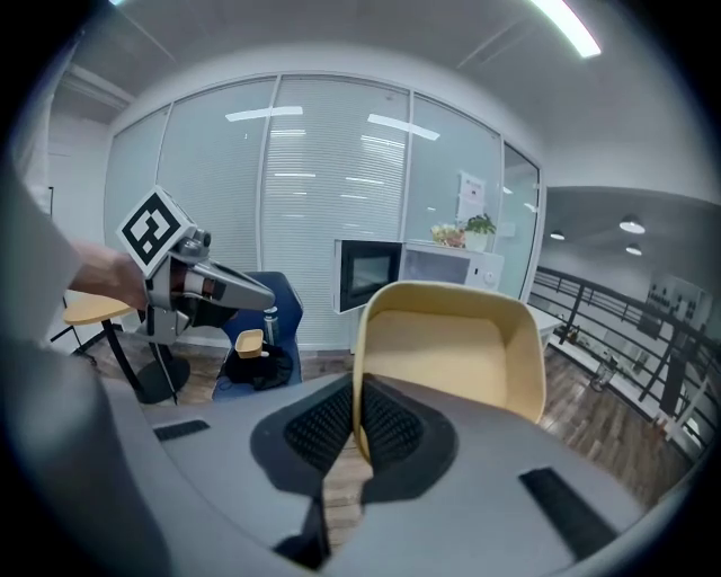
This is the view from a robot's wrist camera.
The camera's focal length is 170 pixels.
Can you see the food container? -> yep
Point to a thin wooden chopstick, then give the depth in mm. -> I don't see the thin wooden chopstick anywhere in the frame.
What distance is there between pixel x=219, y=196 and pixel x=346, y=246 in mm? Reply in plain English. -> I'd say 1206 millimetres.
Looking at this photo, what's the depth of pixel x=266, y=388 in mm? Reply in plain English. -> 544 millimetres, roughly.
